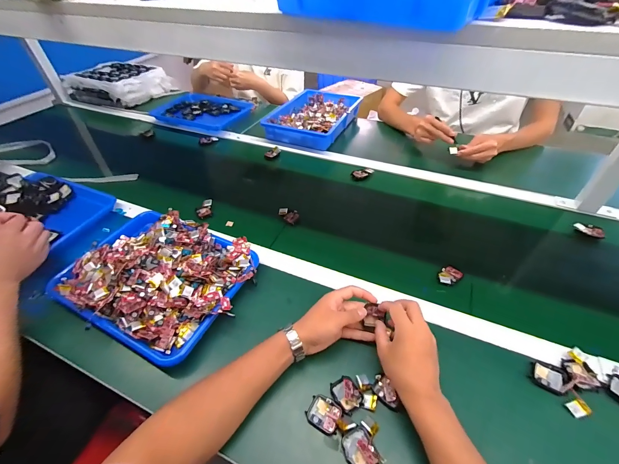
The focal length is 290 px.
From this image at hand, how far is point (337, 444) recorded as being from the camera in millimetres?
381

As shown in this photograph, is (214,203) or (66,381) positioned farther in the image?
(214,203)

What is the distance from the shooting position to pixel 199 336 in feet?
1.51

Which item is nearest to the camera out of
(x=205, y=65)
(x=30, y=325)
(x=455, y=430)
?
(x=455, y=430)

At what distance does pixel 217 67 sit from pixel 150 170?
20.07 inches

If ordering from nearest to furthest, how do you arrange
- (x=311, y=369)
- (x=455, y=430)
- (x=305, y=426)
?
(x=455, y=430), (x=305, y=426), (x=311, y=369)

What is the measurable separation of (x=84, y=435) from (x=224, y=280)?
1.244ft

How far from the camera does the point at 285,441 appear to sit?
385mm

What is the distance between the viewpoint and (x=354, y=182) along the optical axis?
2.693 feet

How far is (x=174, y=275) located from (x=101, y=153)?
127.8cm

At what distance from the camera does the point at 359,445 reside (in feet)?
1.22

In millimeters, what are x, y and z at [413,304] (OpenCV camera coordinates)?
(152, 107, 423)

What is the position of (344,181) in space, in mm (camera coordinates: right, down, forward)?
(99, -143, 821)

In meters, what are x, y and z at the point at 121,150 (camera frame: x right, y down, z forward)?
(-0.929, -0.402, 1.436)

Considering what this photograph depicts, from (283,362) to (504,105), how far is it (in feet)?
3.25

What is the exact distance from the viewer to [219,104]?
1101mm

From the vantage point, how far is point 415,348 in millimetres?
374

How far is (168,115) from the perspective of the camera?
1040mm

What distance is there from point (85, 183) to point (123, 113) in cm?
39.1

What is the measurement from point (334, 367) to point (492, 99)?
94.3 centimetres

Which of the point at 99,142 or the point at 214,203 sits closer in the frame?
the point at 214,203

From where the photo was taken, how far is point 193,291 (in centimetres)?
49.4

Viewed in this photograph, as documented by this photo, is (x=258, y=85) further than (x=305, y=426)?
Yes
